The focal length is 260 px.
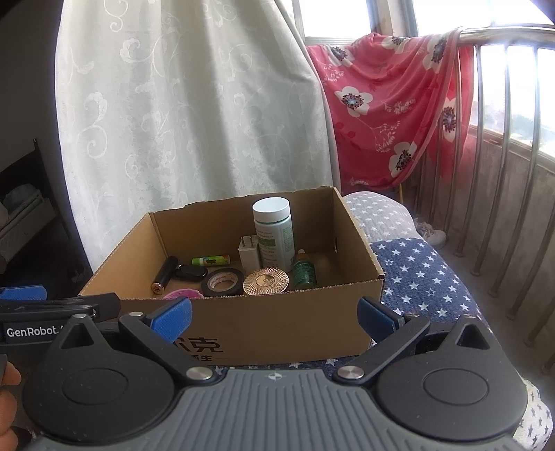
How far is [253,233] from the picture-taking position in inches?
15.98

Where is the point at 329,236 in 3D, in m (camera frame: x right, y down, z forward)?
(0.085, 0.001, 0.403)

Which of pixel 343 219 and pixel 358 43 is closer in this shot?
pixel 343 219

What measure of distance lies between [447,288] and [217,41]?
101.2 cm

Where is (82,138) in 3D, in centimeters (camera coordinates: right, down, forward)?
(-38.5, -19.4, 38.2)

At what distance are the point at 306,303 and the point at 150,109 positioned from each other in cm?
59.5

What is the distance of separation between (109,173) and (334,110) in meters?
1.198

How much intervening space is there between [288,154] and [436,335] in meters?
1.095

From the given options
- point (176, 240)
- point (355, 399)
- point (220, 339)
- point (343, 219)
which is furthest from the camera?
point (176, 240)

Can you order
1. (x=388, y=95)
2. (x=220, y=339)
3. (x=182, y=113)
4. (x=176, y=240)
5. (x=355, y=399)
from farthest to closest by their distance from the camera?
(x=388, y=95) → (x=182, y=113) → (x=176, y=240) → (x=220, y=339) → (x=355, y=399)

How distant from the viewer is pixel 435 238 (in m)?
1.067

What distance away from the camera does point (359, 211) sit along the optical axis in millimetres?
521

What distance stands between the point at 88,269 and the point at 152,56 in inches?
20.19

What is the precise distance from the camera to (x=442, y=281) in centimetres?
30.6

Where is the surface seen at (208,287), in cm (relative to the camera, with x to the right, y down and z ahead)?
(-9.5, 7.3, 35.2)

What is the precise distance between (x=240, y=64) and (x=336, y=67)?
28.09 inches

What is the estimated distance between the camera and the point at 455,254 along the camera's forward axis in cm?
99.7

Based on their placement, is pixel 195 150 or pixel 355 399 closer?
pixel 355 399

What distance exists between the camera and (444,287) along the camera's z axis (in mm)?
296

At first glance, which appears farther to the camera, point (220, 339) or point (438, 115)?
point (438, 115)

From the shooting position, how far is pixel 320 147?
3.590ft

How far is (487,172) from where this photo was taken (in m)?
0.751

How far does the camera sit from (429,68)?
80.0 centimetres
